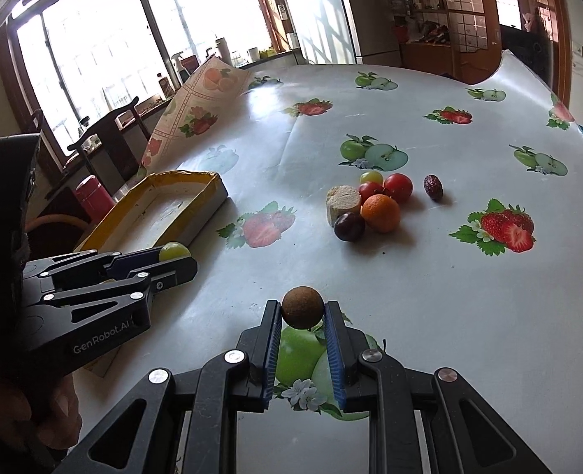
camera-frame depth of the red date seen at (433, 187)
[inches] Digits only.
8.7
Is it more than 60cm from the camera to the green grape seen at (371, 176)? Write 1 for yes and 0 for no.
0
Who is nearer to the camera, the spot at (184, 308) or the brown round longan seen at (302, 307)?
brown round longan seen at (302, 307)
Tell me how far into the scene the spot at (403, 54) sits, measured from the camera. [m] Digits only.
1.445
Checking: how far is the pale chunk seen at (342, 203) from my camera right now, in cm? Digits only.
23.3
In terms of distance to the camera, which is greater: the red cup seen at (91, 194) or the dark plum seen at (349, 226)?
red cup
